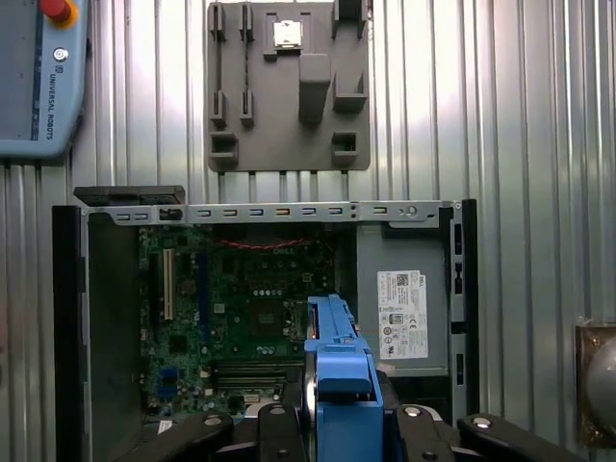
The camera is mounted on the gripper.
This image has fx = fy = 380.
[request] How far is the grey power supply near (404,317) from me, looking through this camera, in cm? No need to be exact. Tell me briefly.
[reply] The distance from the camera to the grey power supply near (404,317) is 33 cm.
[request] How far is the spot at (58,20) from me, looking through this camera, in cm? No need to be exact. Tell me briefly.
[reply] The distance from the camera to the spot at (58,20) is 45 cm.
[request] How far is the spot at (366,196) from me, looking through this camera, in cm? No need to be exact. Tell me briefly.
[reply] The distance from the camera to the spot at (366,196) is 49 cm.
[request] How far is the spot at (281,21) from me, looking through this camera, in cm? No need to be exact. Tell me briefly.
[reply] The distance from the camera to the spot at (281,21) is 48 cm.
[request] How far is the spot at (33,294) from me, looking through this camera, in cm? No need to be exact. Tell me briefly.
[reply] The distance from the camera to the spot at (33,294) is 49 cm.
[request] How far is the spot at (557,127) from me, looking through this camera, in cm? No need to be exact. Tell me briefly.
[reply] The distance from the camera to the spot at (557,127) is 50 cm.
